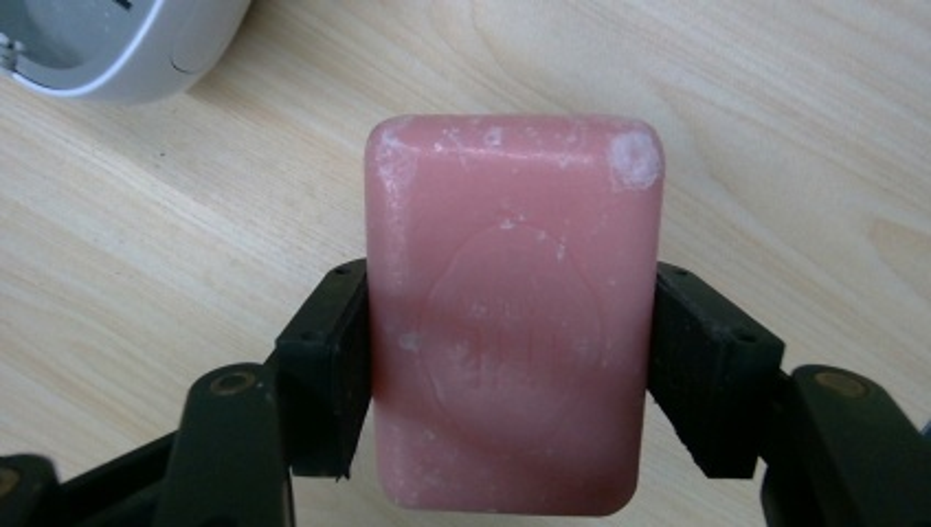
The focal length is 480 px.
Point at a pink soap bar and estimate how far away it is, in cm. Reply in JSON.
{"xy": [512, 200], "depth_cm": 7.5}
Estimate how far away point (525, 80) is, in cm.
16.2
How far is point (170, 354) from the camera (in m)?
0.192
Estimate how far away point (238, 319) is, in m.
0.186
